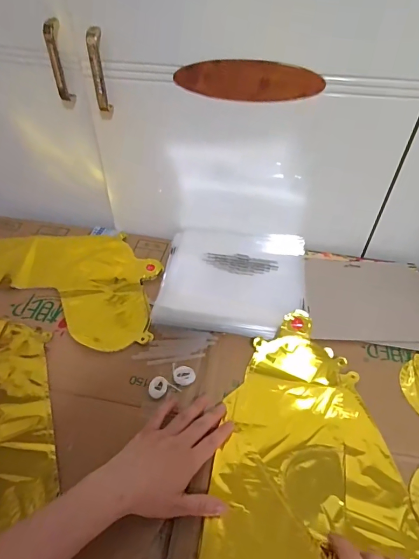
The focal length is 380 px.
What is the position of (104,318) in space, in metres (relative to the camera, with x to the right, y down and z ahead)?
(-0.156, 0.057, 0.561)

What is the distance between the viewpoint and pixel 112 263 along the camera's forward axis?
63.7 centimetres

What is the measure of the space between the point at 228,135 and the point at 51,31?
0.278 metres

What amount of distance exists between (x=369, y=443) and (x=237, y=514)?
0.567ft

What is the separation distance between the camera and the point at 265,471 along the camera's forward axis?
0.418 meters

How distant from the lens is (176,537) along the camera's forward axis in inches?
14.91

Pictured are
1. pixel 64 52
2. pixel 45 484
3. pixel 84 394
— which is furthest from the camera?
pixel 64 52

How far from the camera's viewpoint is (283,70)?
48.9 cm

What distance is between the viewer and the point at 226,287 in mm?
676

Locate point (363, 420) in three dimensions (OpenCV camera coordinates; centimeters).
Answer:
(18.7, 17.2, 46.1)

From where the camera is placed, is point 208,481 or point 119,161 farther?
point 119,161

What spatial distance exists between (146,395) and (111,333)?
0.111 m

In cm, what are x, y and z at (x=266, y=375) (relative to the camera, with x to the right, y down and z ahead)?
(7.6, 12.9, 50.6)

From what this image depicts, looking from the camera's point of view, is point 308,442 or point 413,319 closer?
point 308,442

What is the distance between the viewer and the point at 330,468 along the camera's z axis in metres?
0.417

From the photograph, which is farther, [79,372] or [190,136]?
[190,136]

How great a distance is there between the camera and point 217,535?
37.4 centimetres

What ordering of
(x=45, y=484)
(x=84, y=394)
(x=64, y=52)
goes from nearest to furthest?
1. (x=45, y=484)
2. (x=84, y=394)
3. (x=64, y=52)

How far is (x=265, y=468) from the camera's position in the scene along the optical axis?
0.420 m

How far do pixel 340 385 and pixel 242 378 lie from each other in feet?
0.420

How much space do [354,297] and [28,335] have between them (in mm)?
524

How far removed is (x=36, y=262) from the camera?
63.6 centimetres

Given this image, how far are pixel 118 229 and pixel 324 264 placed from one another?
1.281ft
